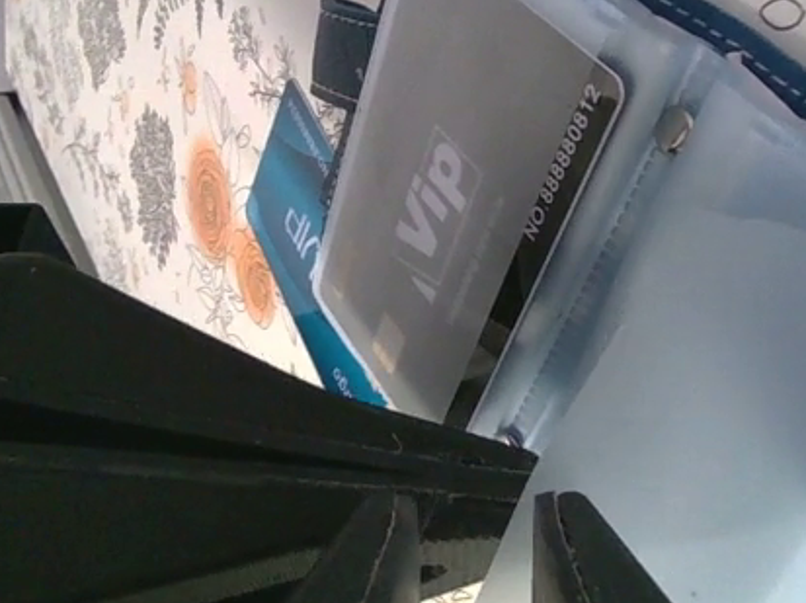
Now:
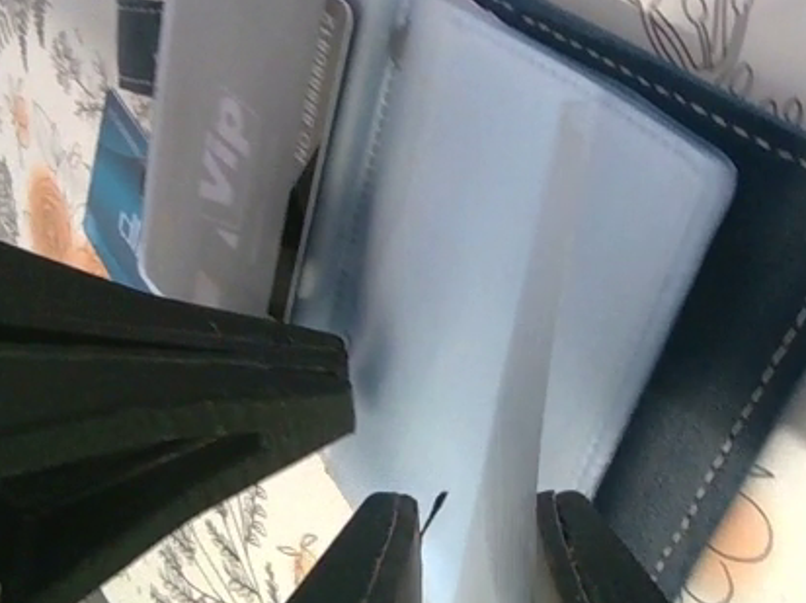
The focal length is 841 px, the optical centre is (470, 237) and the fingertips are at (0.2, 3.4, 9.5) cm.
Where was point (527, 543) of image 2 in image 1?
out of view
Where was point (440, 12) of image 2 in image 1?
[740, 112]
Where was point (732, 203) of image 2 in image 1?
out of view
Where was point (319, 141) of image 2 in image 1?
[557, 219]
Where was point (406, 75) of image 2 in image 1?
[679, 171]
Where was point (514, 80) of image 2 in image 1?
out of view
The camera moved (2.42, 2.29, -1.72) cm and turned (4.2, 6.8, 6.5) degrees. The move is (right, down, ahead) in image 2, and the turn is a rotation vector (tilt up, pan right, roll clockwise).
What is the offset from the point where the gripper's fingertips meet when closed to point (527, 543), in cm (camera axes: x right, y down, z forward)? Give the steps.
Match in image 1: out of view, so can't triangulate
Depth by eye ~ 11.3 cm
Right of the camera = (x - centre x) * depth / focal length = (527 - 470) * 11.3 / 841 = 0.8 cm
Down from the camera = (y - centre y) * depth / focal length = (543 - 237) * 11.3 / 841 = 4.1 cm
Offset = (right, down, depth) - fingertips = (0.8, 4.1, 11.3) - (0.2, 3.4, 9.5) = (0.6, 0.7, 1.8) cm
Is that point where the fingertips would close? maybe
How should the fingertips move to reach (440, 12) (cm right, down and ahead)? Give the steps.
Match in image 1: (740, 112)
Lens distortion: small
Without the rotation = (740, 112) rotated by (-4.2, -6.8, -6.5) degrees = (620, 154)
Parallax in x = 620 - 440 = 180 px
Pixels from centre = 620 - 470 = 150 px
Depth = (focal length * move right - pixels from centre * move ahead) / parallax = (841 * 2.42 - 150 * (-1.72)) / 180 = (2035.22 - (-258)) / 180 = 2293.22 / 180 = 12.7 cm
Right of the camera = (x - centre x) * depth / focal length = (440 - 470) * 12.7 / 841 = -0.5 cm
Down from the camera = (y - centre y) * depth / focal length = (12 - 237) * 12.7 / 841 = -3.4 cm
Offset = (right, down, depth) - fingertips = (-0.5, -3.4, 12.7) - (0.2, 3.4, 9.5) = (-0.7, -6.8, 3.2) cm
Is that point where the fingertips would close? no
